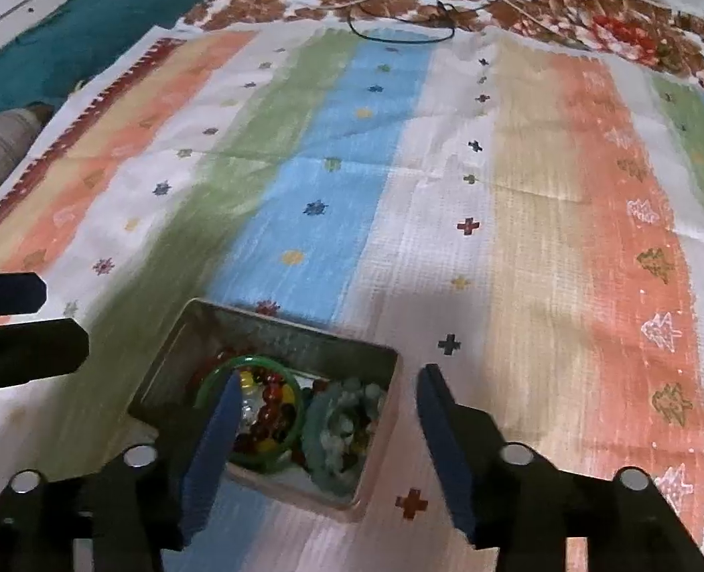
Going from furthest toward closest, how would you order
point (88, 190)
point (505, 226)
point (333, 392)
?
point (88, 190) > point (505, 226) > point (333, 392)

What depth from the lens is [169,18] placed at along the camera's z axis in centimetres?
74.4

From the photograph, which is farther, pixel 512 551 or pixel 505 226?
pixel 505 226

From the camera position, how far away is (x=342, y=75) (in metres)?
0.525

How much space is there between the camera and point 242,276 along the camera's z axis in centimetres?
33.7

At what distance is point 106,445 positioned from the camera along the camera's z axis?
0.810 feet

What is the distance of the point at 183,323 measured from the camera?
245 mm

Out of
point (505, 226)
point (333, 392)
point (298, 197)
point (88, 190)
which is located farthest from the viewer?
point (88, 190)

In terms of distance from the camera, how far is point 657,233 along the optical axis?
323 millimetres

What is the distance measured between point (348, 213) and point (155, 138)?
1.035 ft

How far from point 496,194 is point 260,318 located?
0.812ft

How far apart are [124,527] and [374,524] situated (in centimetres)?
19.6

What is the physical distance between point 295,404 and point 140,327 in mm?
151

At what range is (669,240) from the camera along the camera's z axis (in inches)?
12.48

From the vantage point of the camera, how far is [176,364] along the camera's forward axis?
0.794 ft

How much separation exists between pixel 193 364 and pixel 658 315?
367mm

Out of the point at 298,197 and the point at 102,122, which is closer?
the point at 298,197

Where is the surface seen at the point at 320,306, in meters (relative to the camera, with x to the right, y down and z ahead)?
(-0.024, 0.016, 0.315)

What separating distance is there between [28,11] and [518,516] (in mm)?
1289

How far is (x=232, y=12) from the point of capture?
0.740m

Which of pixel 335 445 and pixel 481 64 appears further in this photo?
pixel 481 64

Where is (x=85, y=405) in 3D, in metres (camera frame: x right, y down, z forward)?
(-0.209, 0.096, 0.266)

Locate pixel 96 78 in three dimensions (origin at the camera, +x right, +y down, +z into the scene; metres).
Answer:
(-0.506, -0.415, 0.630)
